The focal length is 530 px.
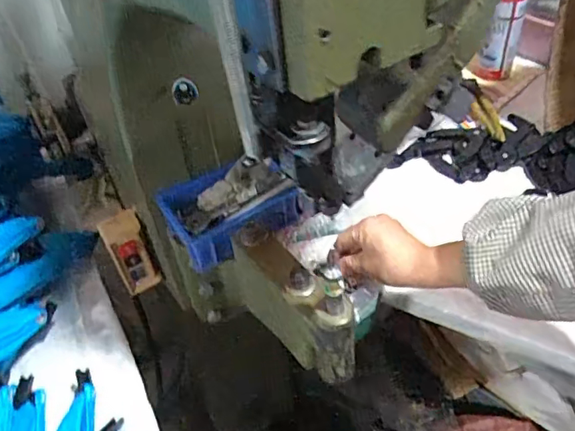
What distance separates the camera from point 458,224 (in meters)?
0.82

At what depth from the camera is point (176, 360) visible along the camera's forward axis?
3.684 feet

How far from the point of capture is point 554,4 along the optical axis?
96.1 cm

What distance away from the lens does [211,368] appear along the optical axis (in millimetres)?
1152

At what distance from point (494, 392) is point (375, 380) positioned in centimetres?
25.8

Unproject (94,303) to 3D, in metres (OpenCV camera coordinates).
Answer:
(-0.252, 0.115, 0.688)

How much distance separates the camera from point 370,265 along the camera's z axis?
1.769 feet

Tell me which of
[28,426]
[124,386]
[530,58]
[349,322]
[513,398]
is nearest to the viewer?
[349,322]

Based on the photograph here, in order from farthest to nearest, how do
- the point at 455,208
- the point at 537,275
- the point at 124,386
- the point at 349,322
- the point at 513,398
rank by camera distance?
the point at 513,398 → the point at 455,208 → the point at 124,386 → the point at 349,322 → the point at 537,275

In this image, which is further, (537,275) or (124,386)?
(124,386)

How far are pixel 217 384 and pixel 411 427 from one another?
1.481 ft

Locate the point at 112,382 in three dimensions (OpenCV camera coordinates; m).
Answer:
(-0.211, 0.202, 0.637)

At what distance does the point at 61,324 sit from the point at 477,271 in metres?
0.50

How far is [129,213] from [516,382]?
84.3 cm

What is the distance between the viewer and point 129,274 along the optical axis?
69.3 cm

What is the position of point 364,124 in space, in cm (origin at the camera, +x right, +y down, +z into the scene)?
(5.4, -6.4, 36.8)

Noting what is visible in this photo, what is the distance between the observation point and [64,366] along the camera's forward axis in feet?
2.13

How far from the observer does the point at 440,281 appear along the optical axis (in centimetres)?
50.6

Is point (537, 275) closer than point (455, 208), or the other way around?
point (537, 275)

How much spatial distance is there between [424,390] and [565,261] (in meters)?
0.88

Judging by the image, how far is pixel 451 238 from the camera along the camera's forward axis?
82.4 centimetres

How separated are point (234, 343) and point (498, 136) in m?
0.69

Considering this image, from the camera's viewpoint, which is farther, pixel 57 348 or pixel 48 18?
pixel 48 18
